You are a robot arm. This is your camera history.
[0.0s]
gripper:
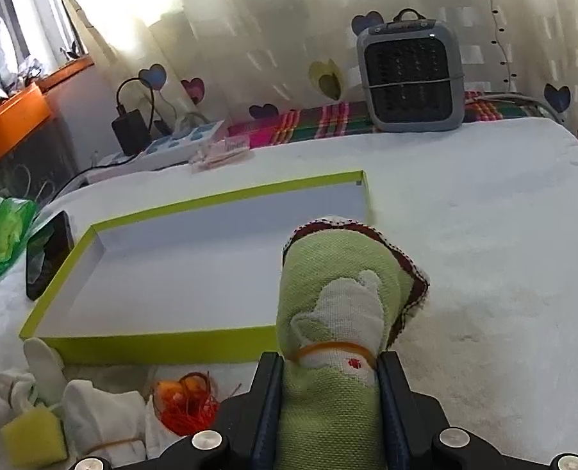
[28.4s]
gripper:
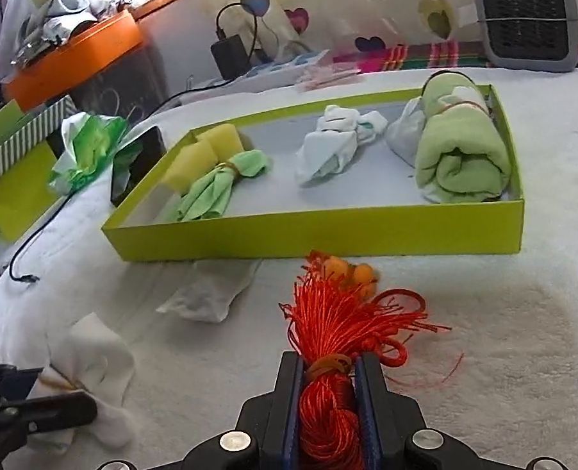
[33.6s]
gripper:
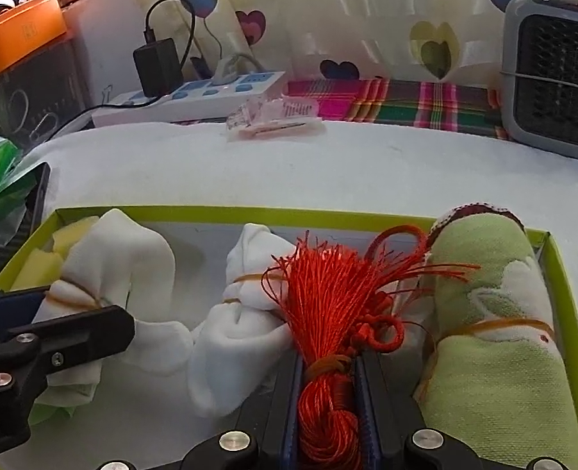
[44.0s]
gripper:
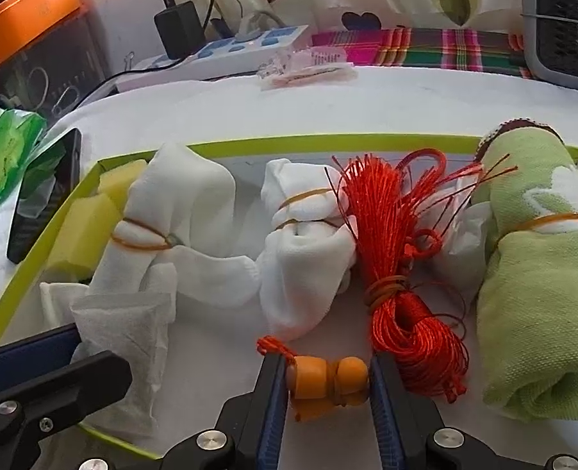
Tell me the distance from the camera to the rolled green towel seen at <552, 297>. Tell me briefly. Looks like 88 mm.
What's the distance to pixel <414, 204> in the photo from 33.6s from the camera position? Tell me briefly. 227 mm or so.
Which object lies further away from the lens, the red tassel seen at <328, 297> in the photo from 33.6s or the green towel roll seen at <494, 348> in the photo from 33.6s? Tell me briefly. The red tassel sits farther back.
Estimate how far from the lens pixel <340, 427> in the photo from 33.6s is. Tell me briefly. Its depth is about 96 mm.
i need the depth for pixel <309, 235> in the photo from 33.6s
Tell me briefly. That's 175 mm.
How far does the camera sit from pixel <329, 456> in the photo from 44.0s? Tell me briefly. Roughly 113 mm.
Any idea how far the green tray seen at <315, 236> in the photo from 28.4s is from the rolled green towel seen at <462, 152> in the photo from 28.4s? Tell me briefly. ~91 mm
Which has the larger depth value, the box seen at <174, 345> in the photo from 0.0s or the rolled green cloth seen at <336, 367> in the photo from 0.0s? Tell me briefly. The box lies farther out.
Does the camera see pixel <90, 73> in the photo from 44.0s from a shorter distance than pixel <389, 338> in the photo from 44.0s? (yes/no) No
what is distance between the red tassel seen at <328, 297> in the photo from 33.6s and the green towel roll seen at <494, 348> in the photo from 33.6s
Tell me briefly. Just about 56 mm.
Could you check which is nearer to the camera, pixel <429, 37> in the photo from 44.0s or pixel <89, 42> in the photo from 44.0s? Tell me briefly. Pixel <429, 37> in the photo from 44.0s is the nearer one.
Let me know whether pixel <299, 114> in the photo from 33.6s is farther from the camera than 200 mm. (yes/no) Yes
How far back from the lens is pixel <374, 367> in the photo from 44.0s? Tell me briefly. Pixel <374, 367> in the photo from 44.0s sits about 105 mm away.
